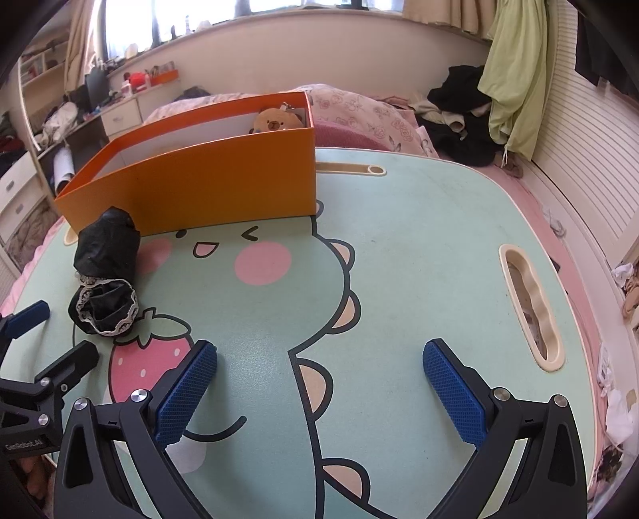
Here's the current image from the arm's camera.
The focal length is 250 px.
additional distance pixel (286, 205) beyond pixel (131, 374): 2.7 inches.
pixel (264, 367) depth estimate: 4.3 inches.
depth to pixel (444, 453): 3.1 inches.
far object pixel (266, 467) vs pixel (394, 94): Pixel (394, 94).
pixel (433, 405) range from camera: 3.7 inches.
